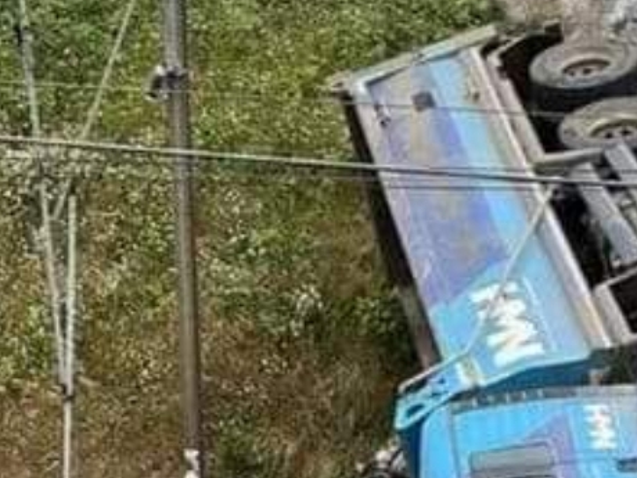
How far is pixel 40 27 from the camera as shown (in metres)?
20.0

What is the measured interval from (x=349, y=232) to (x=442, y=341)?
18.1 ft

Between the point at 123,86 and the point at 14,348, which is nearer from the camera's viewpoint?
the point at 14,348

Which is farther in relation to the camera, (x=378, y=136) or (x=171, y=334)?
(x=171, y=334)

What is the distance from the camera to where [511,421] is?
9863 mm

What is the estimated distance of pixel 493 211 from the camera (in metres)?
11.8

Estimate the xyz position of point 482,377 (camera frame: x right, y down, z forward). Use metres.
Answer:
(0.85, 0.72, 10.43)

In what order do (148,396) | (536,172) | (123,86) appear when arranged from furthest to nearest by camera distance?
(123,86) → (148,396) → (536,172)

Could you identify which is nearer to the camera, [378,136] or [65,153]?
[378,136]

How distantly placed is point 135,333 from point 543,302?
5.72 metres

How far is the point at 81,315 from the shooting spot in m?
16.1

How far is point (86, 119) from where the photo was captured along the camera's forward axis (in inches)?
716

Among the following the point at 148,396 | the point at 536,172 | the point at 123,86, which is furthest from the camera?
the point at 123,86

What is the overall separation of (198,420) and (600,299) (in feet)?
13.7

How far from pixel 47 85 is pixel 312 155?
2966mm

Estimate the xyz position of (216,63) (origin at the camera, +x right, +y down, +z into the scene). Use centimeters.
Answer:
(-93, -162, 1894)

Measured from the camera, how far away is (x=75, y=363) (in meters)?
15.6

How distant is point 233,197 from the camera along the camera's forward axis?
55.8 feet

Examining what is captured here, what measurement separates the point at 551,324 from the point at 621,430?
46.4 inches

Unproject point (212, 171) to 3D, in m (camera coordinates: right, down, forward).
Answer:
(-0.89, -0.57, 17.24)

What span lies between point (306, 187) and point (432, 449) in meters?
7.12

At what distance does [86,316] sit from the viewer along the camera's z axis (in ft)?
52.7

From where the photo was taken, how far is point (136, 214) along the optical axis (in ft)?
55.5
